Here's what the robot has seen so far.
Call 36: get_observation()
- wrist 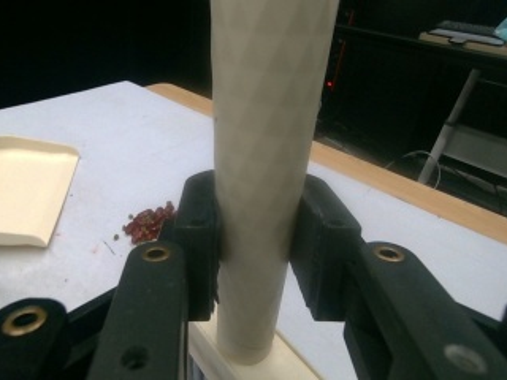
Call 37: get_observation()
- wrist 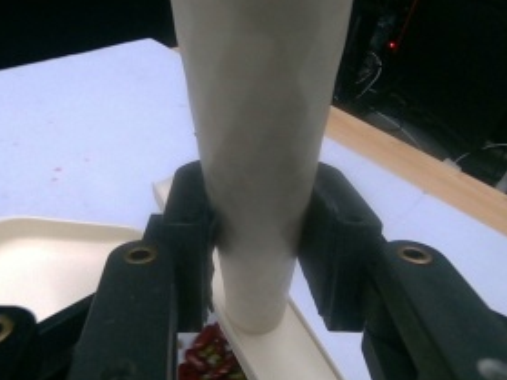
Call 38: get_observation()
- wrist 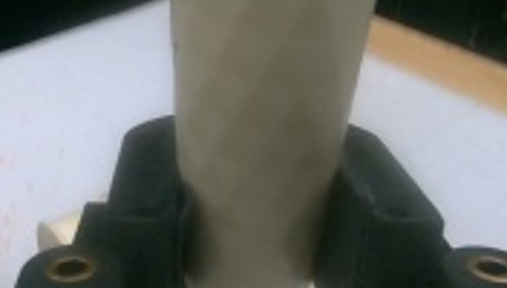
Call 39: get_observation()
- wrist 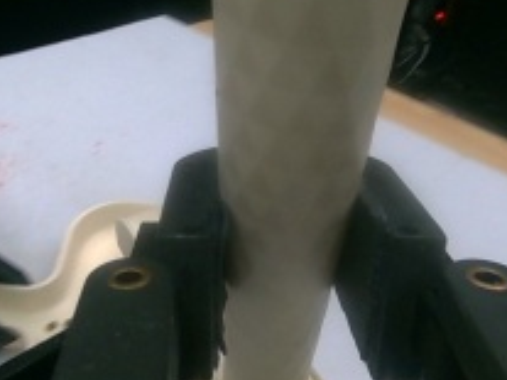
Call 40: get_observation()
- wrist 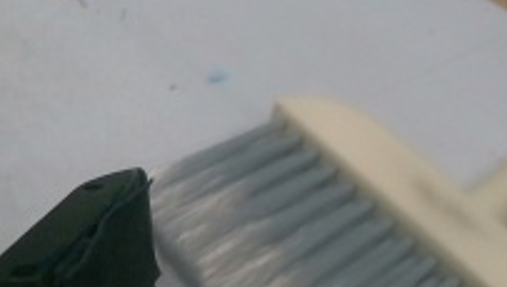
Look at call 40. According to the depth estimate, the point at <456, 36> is 350 mm from the camera.
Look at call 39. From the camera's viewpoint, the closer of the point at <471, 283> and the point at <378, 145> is the point at <471, 283>.
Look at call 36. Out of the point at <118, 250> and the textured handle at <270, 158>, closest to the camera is the textured handle at <270, 158>.
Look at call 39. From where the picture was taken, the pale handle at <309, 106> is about 68 mm away.
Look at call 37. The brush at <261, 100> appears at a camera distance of 61 mm.
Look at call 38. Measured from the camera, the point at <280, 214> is 84 mm away.
